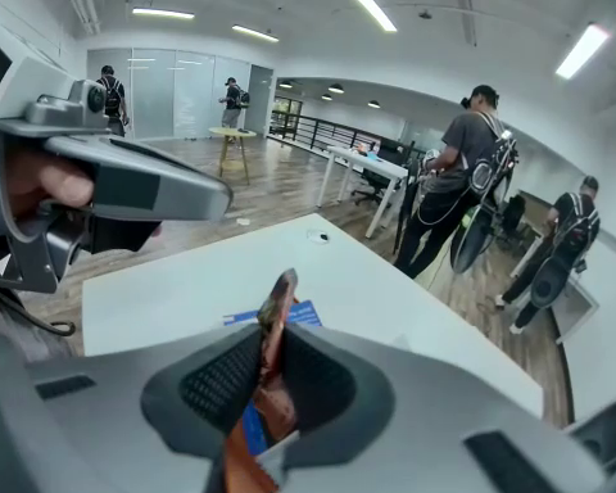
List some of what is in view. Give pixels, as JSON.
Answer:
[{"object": "thin brown packet", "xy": [276, 307]}]

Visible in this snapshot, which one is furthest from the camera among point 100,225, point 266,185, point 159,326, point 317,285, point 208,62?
point 208,62

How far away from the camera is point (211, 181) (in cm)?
9.7

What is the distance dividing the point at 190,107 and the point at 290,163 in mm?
3008

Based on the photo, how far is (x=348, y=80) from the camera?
3.586 meters

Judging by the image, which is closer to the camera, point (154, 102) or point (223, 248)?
point (223, 248)

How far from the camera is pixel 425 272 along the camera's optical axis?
1.894 m

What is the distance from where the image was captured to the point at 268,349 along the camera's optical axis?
101 mm

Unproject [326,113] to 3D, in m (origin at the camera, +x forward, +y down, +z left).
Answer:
(4.679, -3.625, -0.619)

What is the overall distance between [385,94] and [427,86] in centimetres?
115.5

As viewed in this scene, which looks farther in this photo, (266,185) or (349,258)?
(266,185)

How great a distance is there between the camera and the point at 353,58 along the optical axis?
3.197m

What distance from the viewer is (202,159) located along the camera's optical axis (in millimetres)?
2858

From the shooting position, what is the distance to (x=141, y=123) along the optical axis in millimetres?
2919

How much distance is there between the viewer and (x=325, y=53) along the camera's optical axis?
3409mm

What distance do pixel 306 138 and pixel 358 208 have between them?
330.9cm

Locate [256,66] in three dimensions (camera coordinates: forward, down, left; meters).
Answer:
(3.923, -4.968, 1.257)

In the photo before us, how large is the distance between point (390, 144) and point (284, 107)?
3758 millimetres
